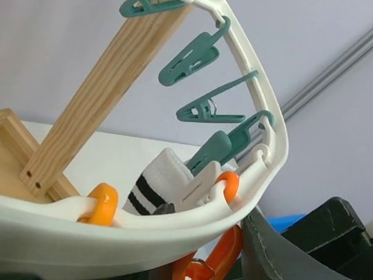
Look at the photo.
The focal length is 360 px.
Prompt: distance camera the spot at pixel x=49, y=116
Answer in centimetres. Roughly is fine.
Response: 69 centimetres

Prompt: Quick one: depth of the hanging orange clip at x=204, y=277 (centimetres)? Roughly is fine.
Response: 14 centimetres

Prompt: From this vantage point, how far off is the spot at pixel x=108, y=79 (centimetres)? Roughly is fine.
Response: 44 centimetres

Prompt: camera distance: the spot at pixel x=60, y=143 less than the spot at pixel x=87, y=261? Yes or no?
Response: No

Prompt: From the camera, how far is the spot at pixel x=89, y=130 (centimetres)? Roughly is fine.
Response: 49 centimetres

